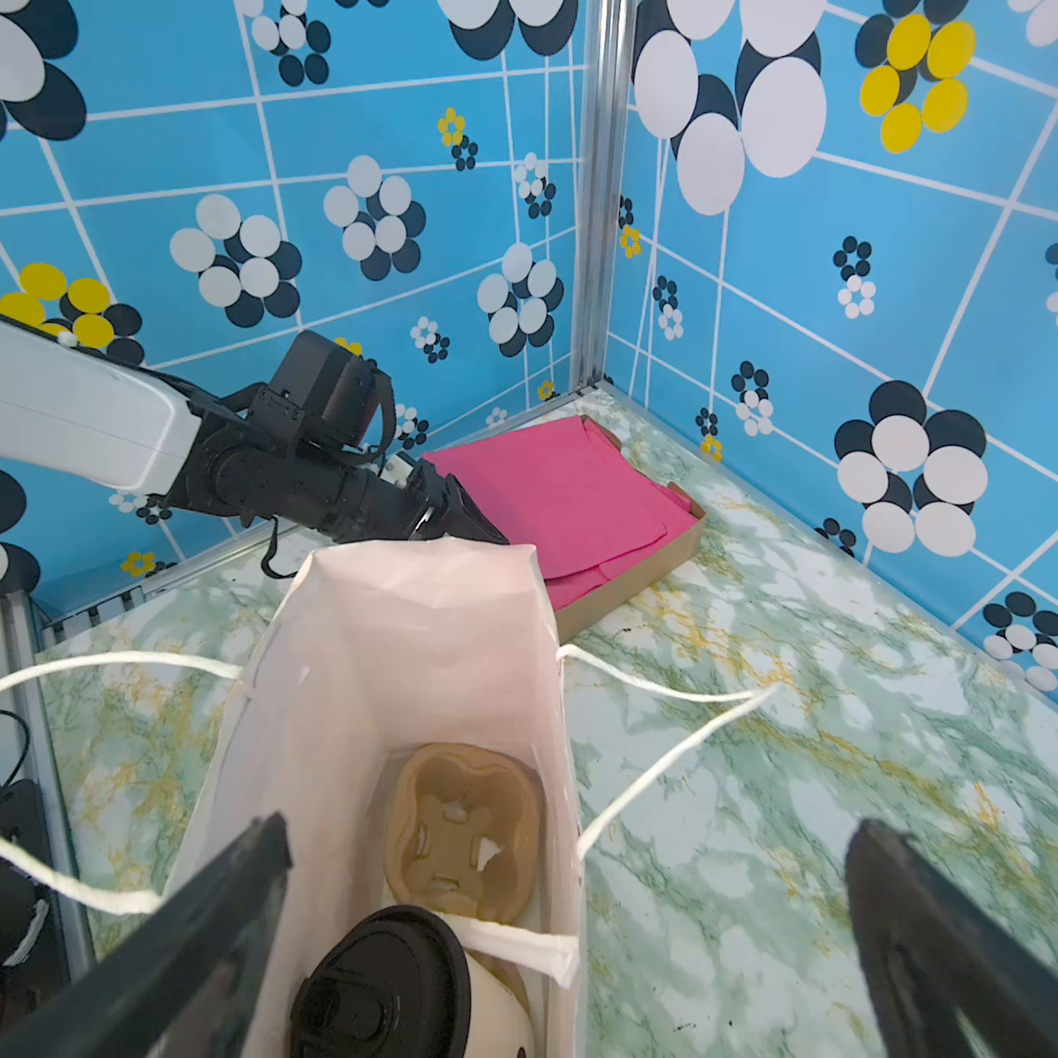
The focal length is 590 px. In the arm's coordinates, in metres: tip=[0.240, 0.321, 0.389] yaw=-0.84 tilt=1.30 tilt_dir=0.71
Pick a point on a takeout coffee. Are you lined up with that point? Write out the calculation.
Takeout coffee: at (384, 985)
Where the gripper would land if lowered vertically: below the picture
Offset right in the picture ≈ -0.067 m
Offset up in the picture ≈ 0.030 m
Picture right, in the arm's axes = (cos(yaw), sin(yaw)) = (cos(-0.84), sin(-0.84)) = (0.667, -0.745)
Picture up, in the arm's axes = (-sin(yaw), cos(yaw)) = (0.745, 0.667)
Move = offset right × picture right + offset up × picture up = -0.067 × (0.667, -0.745) + 0.030 × (0.745, 0.667) = (-0.022, 0.070) m
New position = tip + move = (0.240, 0.321) + (-0.022, 0.070) = (0.218, 0.391) m
Length of the move = √((-0.022)² + 0.070²) = 0.073 m
Lined up (within 0.02 m)? 0.073 ≥ 0.02, so no
